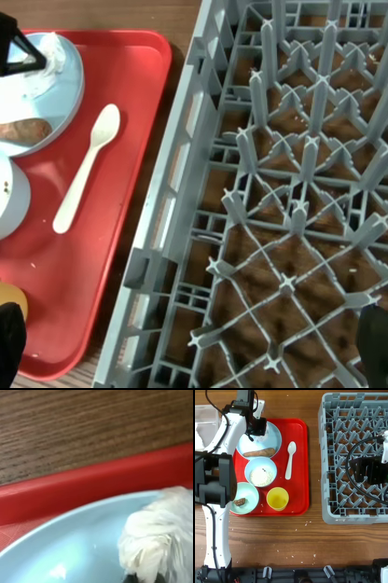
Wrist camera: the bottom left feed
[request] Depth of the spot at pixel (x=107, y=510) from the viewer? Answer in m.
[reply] 0.092
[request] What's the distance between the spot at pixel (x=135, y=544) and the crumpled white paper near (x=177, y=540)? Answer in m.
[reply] 0.016
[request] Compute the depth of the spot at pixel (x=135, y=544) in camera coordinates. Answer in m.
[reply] 0.090
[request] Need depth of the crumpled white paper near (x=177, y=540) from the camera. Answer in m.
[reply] 0.086
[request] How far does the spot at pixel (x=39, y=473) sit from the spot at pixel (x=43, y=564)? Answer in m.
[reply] 0.037
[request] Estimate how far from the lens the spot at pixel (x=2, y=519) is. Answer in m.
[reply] 0.102
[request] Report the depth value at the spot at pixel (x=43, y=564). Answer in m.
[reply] 0.099
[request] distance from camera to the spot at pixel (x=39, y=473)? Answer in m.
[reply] 0.108
